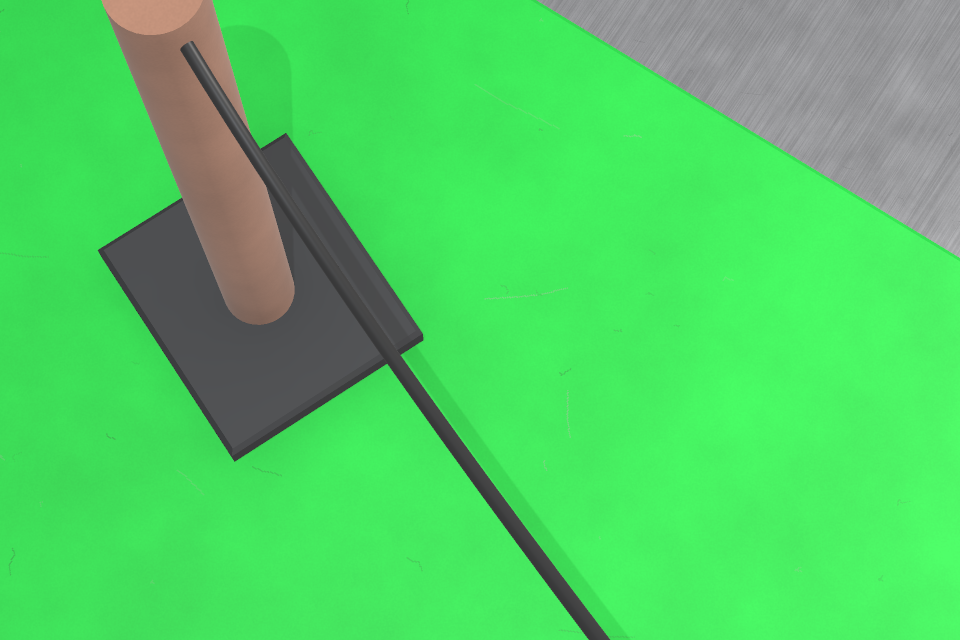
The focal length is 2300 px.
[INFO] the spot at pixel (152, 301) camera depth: 907 millimeters.
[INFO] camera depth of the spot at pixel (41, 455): 906 millimeters.
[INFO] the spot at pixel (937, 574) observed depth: 895 millimeters.
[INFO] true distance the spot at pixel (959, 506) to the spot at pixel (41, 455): 362 millimeters.
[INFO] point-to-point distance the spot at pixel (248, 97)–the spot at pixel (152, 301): 98 millimeters.
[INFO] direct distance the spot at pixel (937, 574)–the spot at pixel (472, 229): 229 millimeters.
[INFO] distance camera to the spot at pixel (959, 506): 902 millimeters.
